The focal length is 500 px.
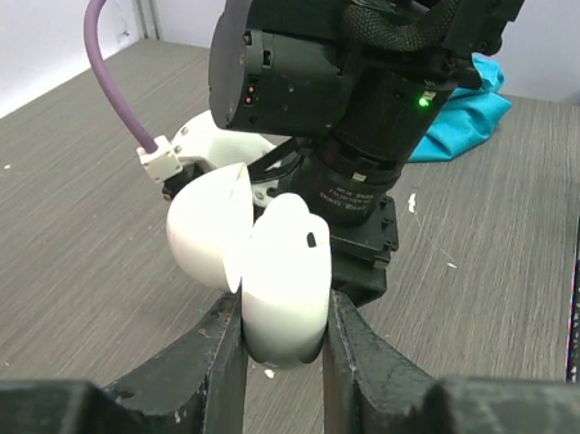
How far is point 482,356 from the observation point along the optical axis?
358mm

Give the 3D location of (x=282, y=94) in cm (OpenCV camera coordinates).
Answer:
(-0.3, -5.4, 22.4)

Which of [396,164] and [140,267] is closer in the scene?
[396,164]

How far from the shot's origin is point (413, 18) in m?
0.222

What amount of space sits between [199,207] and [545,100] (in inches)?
26.19

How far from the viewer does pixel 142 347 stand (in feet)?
1.233

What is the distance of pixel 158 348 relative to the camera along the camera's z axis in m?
0.374

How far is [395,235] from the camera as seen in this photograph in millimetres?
326

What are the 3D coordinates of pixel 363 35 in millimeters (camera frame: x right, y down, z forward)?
(31, -78, 219)

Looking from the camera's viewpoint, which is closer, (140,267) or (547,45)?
(140,267)

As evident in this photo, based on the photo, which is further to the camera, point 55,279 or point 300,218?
point 55,279

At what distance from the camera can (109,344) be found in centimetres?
37.8

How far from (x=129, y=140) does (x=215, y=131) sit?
0.345m

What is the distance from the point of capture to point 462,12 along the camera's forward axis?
0.210 metres

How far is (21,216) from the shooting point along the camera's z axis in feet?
1.663

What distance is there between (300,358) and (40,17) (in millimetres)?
786

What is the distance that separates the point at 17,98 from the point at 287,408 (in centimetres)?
61.6

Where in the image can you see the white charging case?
(286, 271)
